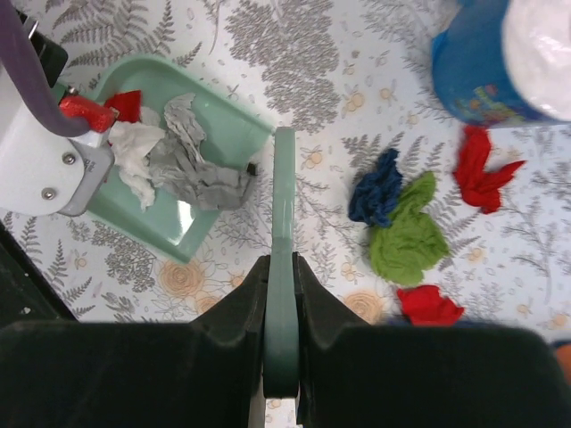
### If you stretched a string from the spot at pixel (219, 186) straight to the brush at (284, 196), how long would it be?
145 mm.

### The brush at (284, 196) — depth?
153 mm.

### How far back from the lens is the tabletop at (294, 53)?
290 mm.

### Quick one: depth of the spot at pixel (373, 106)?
300 mm.

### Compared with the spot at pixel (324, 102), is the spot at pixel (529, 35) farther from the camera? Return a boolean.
False

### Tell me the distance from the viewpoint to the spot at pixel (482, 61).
223 mm.

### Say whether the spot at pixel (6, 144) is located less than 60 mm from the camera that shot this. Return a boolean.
False

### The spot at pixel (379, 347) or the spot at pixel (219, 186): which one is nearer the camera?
The spot at pixel (379, 347).

